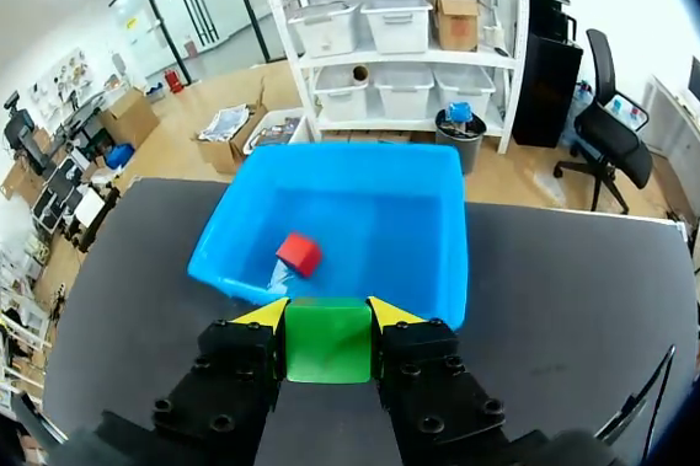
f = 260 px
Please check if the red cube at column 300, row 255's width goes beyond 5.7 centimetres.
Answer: no
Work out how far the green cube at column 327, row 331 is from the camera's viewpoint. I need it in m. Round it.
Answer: I'd say 0.09 metres.
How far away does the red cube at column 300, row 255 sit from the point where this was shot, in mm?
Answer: 234 millimetres, roughly.
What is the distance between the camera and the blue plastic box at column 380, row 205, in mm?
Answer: About 285 millimetres.
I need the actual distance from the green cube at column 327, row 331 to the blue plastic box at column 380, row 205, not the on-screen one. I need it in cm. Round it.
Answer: That's roughly 21 centimetres.
